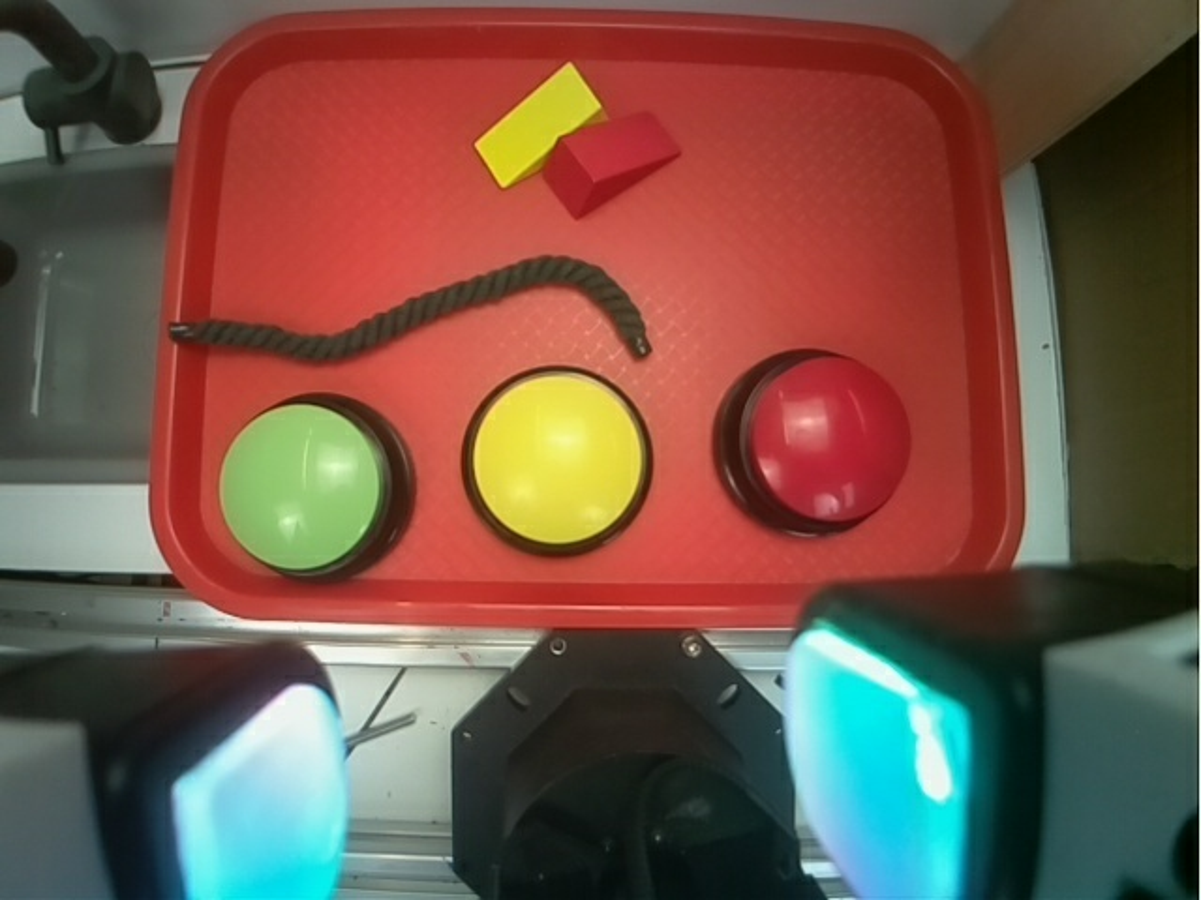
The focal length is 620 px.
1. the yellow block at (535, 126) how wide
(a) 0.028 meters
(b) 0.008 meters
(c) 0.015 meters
a
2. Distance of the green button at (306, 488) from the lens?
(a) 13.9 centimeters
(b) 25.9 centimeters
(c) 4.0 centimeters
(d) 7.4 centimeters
b
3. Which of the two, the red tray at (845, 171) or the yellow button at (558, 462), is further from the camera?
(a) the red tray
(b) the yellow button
a
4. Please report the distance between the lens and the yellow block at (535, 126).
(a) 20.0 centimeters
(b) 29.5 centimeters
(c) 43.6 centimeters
b
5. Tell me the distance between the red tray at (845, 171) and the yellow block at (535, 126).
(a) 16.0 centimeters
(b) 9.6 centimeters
a
